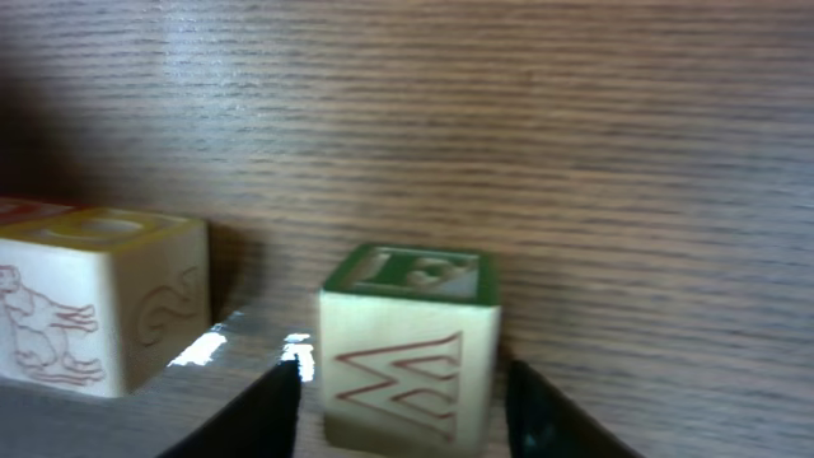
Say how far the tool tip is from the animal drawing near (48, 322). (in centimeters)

I estimate 7.1cm.

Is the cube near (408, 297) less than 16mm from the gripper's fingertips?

No

